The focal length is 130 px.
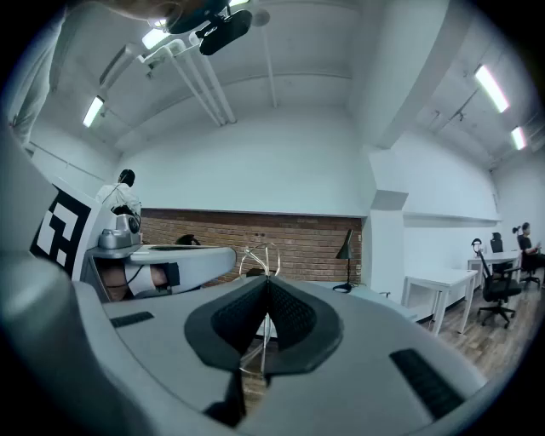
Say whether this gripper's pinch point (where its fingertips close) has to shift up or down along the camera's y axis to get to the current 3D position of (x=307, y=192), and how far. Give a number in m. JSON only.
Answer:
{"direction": "up", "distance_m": 0.284}

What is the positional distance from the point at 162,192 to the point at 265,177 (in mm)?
1585

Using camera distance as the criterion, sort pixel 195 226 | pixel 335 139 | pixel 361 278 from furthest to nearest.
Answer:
pixel 195 226
pixel 335 139
pixel 361 278

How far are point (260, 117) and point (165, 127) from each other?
2.134 m

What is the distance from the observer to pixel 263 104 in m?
1.606

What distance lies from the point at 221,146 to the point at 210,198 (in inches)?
30.21

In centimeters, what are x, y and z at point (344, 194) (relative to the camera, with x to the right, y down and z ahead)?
(73.3, -21.6, 118.5)

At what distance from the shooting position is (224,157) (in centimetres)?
149.4

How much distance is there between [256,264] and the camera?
1.300m

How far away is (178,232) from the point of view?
152.8cm

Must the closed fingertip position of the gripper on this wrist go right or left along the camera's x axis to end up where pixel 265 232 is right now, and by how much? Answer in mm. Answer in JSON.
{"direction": "left", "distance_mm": 63}

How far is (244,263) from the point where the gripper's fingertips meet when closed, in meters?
1.330

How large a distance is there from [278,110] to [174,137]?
6.345ft

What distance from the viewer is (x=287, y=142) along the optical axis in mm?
1406

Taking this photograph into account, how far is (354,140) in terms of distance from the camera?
129.3 cm

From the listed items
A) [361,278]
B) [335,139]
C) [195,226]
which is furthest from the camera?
[195,226]

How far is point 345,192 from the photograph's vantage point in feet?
3.904

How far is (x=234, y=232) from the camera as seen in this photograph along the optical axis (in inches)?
55.58

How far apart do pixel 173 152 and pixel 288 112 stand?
1.947 m

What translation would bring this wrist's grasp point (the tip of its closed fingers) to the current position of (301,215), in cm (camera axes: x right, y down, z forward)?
(30.9, -6.2, 115.9)

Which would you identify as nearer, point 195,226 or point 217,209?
point 217,209

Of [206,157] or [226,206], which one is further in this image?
[206,157]

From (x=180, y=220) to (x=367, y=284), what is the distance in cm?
232.8

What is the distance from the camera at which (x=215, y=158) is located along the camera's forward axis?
1.514 meters

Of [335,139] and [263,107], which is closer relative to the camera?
[335,139]

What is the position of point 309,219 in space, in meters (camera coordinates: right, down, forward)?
(0.399, 0.035, 1.324)

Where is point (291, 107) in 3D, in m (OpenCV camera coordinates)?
(0.292, -1.592, 1.545)
